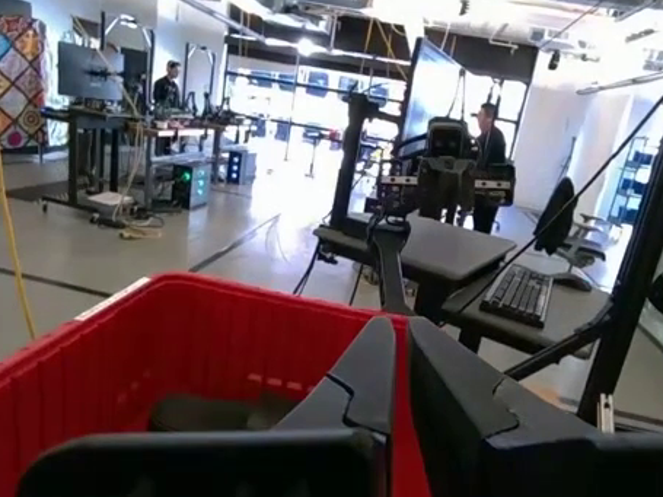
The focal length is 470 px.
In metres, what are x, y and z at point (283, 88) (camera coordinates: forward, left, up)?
(5.515, 0.552, 1.862)

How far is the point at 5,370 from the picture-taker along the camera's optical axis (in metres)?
0.458

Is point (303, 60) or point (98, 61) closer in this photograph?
point (98, 61)

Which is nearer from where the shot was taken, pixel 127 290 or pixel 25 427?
pixel 25 427

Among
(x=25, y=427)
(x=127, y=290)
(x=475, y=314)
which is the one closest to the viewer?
(x=25, y=427)

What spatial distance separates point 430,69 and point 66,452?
1.249 meters

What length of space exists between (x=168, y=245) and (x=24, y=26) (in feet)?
11.960

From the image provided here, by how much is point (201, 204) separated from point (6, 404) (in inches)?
187.03

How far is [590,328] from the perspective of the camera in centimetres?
76.2

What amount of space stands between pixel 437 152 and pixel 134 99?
14.640 feet

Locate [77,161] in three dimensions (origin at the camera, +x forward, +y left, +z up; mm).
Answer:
(4140, 2169, 749)

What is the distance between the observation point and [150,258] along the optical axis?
3.480 meters

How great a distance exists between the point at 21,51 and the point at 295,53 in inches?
120.68

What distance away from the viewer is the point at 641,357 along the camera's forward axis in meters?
3.270

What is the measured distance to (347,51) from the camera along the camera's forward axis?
541.6 cm

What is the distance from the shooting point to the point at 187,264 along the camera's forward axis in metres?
3.479

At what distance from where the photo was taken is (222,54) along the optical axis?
5689 mm

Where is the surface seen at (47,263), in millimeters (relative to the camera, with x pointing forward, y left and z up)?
(3159, 1851, -96)

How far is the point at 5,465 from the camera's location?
0.454m

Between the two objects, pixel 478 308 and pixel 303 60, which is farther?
pixel 303 60

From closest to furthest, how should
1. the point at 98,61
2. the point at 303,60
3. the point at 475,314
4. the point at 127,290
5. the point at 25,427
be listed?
1. the point at 25,427
2. the point at 127,290
3. the point at 475,314
4. the point at 98,61
5. the point at 303,60

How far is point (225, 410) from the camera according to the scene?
0.694 m

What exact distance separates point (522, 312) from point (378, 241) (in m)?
0.406
